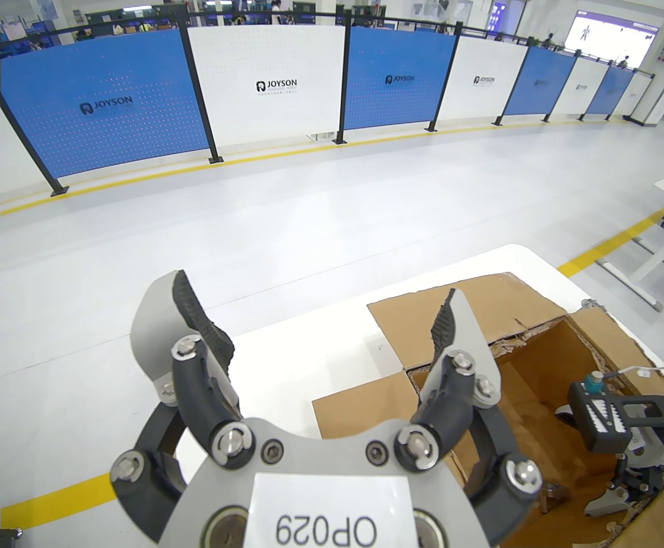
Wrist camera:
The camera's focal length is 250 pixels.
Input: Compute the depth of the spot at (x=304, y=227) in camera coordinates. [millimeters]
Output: 1779 millimeters.
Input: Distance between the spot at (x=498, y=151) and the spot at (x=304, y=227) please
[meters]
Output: 2.852 meters.
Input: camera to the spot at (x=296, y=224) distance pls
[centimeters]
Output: 179.9 centimeters.
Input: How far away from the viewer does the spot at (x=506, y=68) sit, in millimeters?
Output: 3059 millimeters.
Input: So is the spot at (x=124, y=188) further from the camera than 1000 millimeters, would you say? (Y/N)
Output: Y.
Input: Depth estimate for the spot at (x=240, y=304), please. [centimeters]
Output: 132.1 centimeters.
